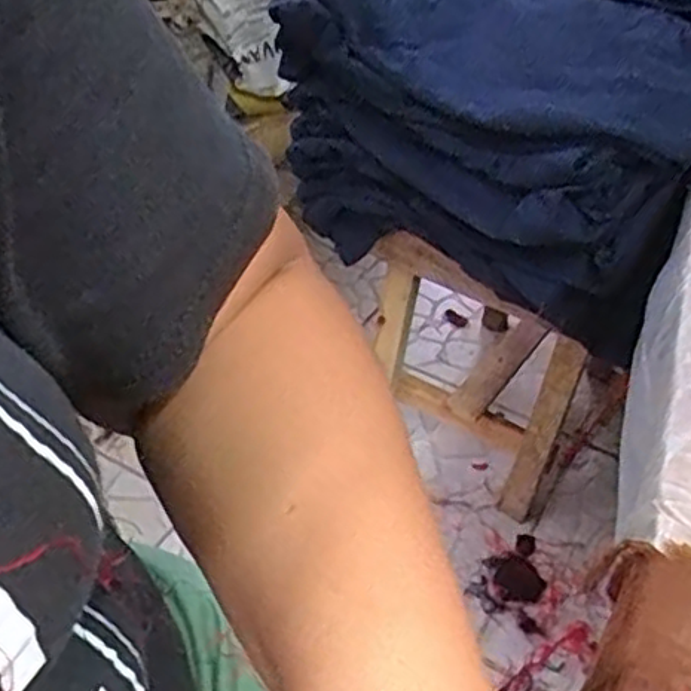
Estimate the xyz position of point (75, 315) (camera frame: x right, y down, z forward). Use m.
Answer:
(-0.068, -0.008, 0.216)

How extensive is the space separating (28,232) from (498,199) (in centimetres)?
63.9

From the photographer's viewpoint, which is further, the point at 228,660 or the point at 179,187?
the point at 228,660

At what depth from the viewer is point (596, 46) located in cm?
77.6

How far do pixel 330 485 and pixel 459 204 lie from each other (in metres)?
0.63

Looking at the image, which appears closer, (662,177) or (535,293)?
(662,177)

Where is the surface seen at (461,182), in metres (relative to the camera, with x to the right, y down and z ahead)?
(0.115, -0.161, 0.812)

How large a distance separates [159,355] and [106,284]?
2.8 cm

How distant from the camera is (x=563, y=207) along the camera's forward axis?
0.73m

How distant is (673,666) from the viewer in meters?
0.31

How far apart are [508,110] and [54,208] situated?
2.155 feet

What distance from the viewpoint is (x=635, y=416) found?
64.9cm

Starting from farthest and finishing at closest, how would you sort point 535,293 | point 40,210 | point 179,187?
point 535,293 > point 179,187 > point 40,210

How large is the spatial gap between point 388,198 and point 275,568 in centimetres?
72.2

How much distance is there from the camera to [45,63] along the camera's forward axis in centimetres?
18.2

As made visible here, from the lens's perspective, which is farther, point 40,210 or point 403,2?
point 403,2

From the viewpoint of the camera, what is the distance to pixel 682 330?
19.15 inches

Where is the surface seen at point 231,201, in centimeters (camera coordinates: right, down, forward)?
(-3.3, -4.2, 24.3)

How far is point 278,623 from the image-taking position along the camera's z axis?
19.8 cm

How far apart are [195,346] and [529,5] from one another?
29.99 inches

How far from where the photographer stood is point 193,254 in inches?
9.20

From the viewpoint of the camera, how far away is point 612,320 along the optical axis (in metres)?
0.74

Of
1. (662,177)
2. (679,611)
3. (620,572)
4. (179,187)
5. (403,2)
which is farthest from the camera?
(403,2)
